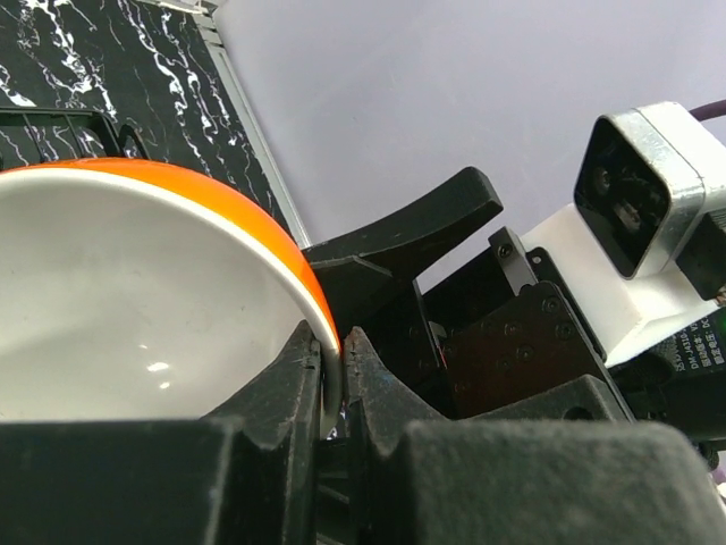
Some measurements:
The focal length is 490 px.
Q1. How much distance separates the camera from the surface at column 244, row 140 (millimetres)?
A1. 761 millimetres

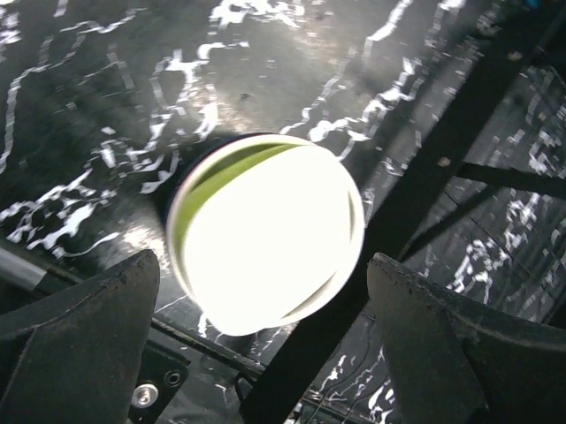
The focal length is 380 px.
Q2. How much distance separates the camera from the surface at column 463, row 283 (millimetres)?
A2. 399 millimetres

